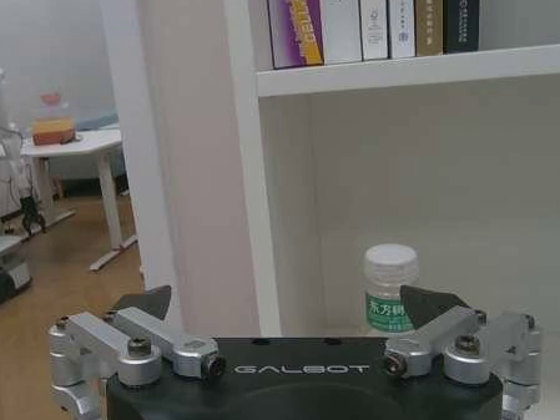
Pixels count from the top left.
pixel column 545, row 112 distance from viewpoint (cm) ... 54
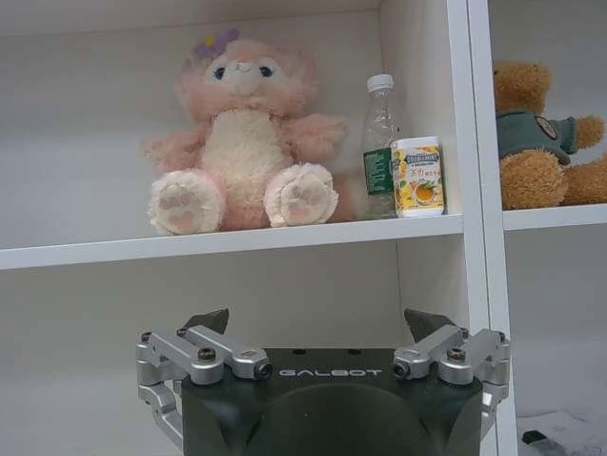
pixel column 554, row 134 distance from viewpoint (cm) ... 47
